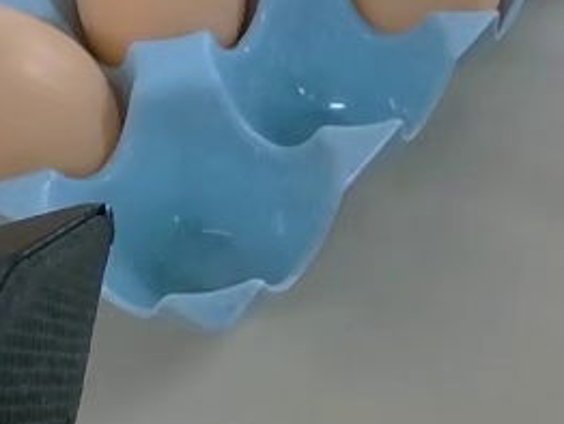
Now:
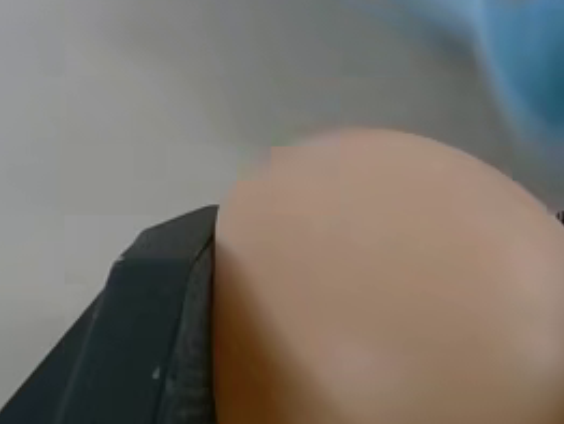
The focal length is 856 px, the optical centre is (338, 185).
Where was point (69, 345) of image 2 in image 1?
on the gripper
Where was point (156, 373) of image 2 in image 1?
on the gripper
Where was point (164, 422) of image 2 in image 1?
on the gripper
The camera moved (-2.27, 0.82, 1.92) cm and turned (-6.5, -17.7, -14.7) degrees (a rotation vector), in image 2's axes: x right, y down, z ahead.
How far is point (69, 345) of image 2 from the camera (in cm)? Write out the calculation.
In image 1: it moves with the camera, so can't triangulate
Depth ≈ 7.1 cm
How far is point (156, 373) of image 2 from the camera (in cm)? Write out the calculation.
In image 1: it moves with the camera, so can't triangulate
Depth ≈ 6.6 cm
